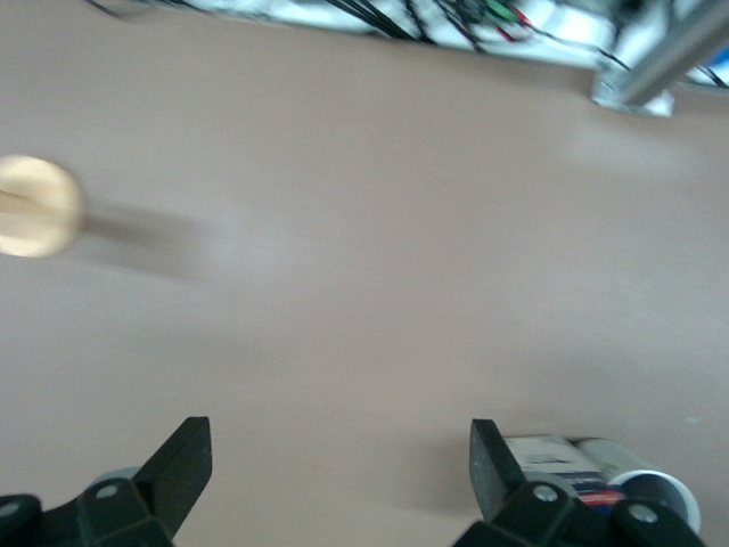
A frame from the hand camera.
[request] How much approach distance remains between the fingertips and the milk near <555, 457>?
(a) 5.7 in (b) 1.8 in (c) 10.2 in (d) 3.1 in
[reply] c
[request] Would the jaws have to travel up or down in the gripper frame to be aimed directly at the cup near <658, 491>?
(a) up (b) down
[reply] b
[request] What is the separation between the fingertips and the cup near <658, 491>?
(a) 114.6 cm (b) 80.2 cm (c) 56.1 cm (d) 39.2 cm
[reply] d
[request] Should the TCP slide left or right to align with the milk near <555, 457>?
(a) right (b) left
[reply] a
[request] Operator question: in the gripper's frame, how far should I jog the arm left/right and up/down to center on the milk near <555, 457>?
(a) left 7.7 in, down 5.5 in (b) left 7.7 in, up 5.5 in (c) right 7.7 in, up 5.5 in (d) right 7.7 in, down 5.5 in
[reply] d
